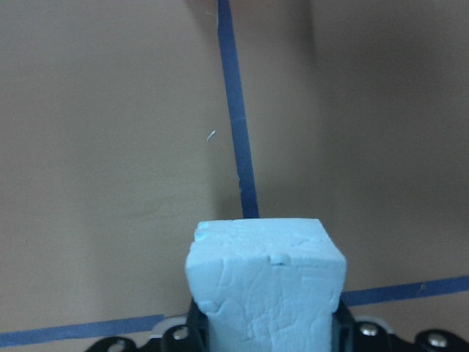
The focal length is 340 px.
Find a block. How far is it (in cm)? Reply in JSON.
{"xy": [266, 278], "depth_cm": 13.7}
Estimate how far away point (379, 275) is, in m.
0.23
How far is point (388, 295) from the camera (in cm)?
23.3
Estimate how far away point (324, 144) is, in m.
0.23
